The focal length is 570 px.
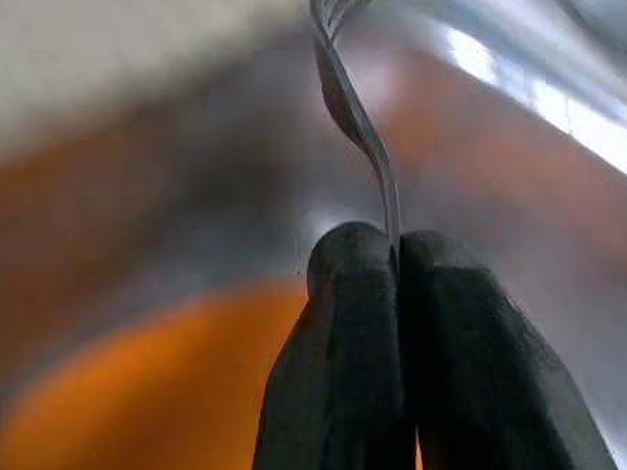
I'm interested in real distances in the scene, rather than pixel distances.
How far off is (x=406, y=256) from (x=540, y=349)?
0.026 meters

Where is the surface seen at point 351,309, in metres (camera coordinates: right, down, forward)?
(0.005, 0.009, 0.068)

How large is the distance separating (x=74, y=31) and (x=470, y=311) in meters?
0.127

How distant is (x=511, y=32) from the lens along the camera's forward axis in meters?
0.236

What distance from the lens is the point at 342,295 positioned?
0.071 meters

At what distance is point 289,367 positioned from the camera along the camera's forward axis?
0.215 ft

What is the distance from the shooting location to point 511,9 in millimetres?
239

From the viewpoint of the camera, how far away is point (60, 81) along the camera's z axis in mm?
133

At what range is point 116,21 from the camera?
0.151 meters

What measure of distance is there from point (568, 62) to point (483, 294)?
202 millimetres

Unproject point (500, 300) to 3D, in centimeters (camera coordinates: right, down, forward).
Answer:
(2.4, 0.8, 7.1)

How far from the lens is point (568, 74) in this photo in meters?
0.233

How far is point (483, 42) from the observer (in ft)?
0.780

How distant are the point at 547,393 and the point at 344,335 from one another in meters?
0.023

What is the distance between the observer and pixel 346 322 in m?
0.067

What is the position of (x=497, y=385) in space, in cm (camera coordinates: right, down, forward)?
(2.0, 1.6, 6.0)
